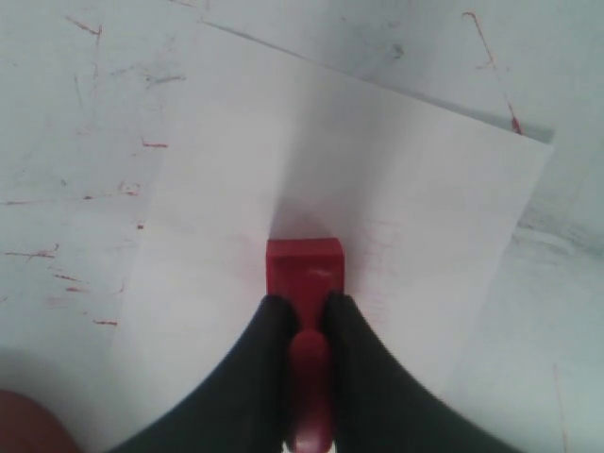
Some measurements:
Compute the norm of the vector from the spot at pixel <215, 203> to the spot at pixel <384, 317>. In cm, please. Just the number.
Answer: 6.3
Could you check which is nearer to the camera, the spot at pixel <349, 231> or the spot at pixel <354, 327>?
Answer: spot at pixel <354, 327>
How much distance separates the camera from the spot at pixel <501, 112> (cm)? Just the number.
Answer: 13.2
